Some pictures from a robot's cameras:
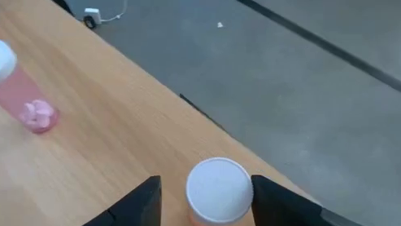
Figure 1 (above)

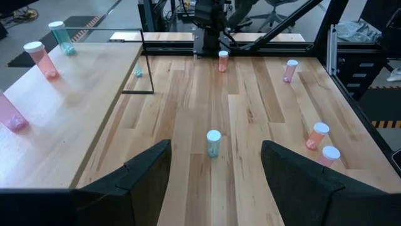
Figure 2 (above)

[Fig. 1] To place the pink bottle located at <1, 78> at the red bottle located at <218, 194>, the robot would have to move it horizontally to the right in the image.
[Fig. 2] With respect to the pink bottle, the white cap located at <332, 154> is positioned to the right in the frame.
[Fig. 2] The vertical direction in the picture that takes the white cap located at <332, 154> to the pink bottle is up.
